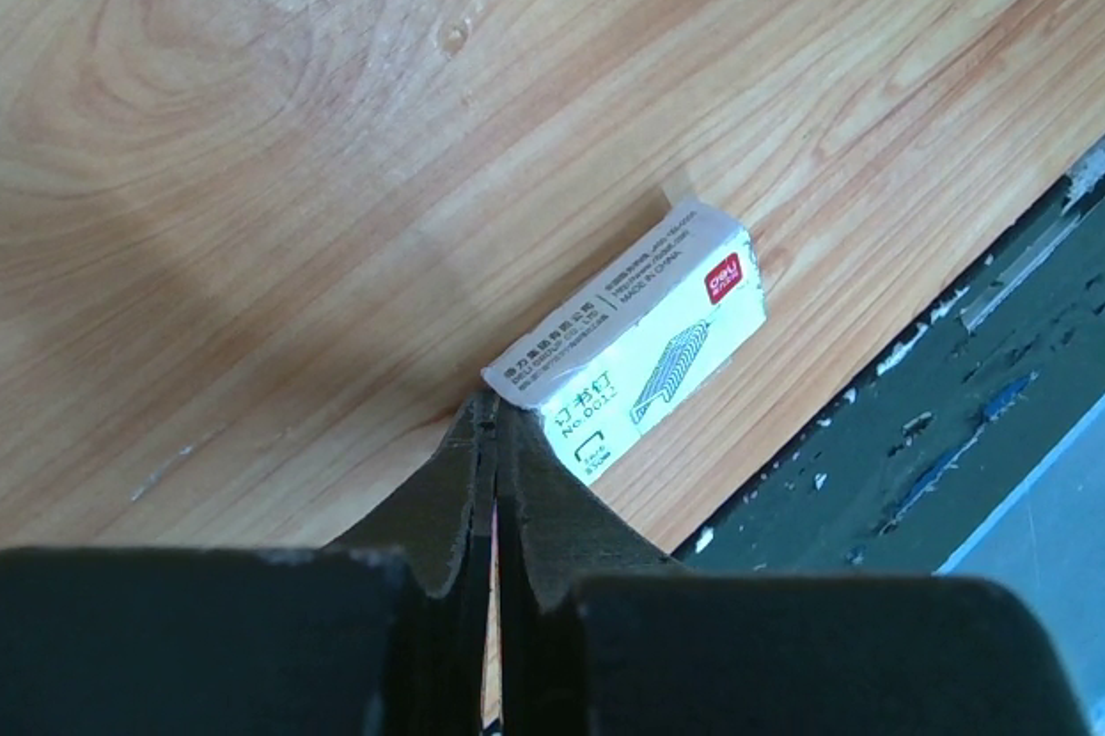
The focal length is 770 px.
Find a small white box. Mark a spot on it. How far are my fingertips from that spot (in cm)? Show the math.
Where the fingertips would meet: pixel (494, 407), depth ≈ 14.9 cm
Small white box: pixel (626, 350), depth ≈ 14.0 cm
Ahead = object depth - fingertip depth = 14.0 - 14.9 = -0.9 cm
Right of the fingertips ≈ 2.4 cm
Down from the fingertips ≈ -1.1 cm
Total distance = sqrt(ahead^2 + right^2 + down^2) = sqrt((-0.9)^2 + 2.4^2 + (-1.1)^2) = 2.8 cm
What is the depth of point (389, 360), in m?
0.139
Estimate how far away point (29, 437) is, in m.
0.113
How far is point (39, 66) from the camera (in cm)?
9.6
